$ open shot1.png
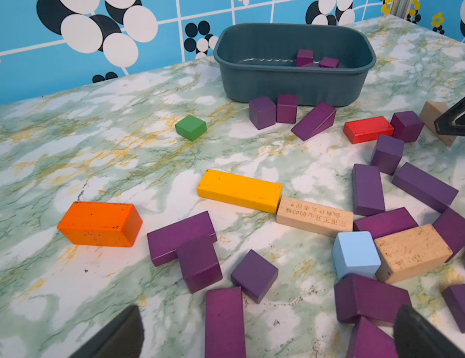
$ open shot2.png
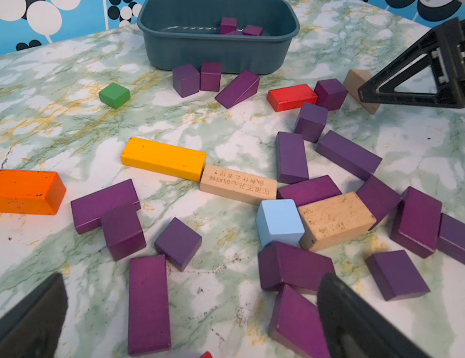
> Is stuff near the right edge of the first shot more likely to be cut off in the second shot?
no
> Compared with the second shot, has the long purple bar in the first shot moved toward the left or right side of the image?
right
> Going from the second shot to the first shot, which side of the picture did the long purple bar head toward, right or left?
right
